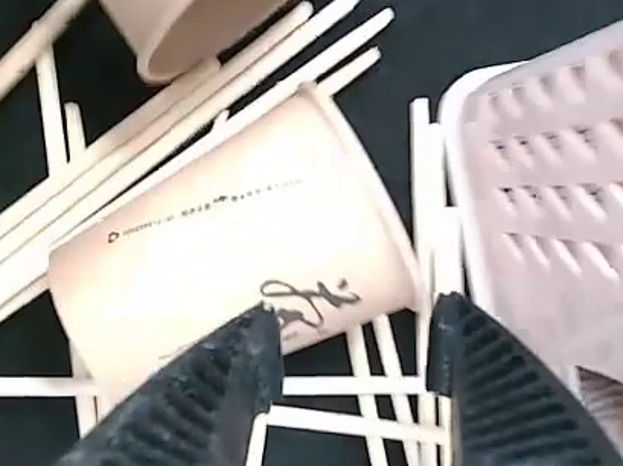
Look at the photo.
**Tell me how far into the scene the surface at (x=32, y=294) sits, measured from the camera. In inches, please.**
Approximately 9.1 inches.

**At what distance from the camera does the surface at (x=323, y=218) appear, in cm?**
Approximately 18.3 centimeters.

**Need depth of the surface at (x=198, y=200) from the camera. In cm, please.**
Approximately 18.9 centimeters.

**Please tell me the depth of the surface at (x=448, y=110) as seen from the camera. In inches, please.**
Approximately 9.9 inches.

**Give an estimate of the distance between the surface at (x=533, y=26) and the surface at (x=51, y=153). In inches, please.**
Approximately 7.0 inches.

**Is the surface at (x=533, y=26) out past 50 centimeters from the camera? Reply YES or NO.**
NO.

